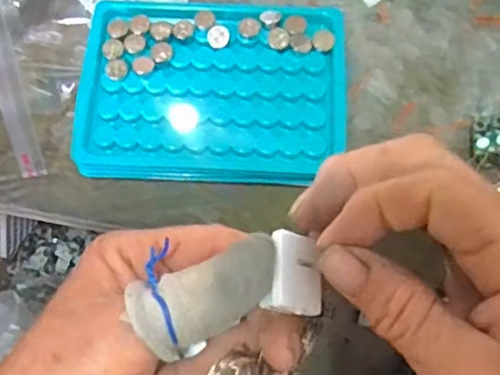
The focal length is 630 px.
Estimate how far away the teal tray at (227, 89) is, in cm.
33.1
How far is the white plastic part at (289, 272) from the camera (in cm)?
22.0
